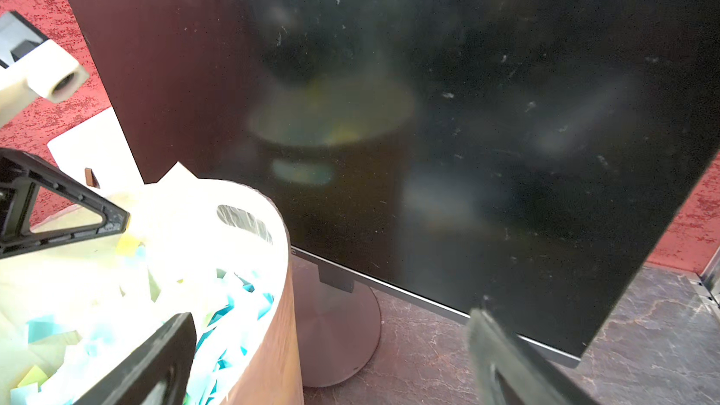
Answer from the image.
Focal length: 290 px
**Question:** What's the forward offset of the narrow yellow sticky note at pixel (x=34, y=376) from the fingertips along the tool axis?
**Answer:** 8.8 cm.

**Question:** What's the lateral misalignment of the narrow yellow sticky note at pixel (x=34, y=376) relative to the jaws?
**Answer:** Left: 26.2 cm.

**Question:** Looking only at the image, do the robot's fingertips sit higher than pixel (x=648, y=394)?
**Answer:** Yes.

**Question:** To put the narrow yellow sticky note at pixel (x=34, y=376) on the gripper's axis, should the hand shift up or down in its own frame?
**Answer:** Down.

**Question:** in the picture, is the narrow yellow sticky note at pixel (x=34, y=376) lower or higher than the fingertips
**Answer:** Lower.

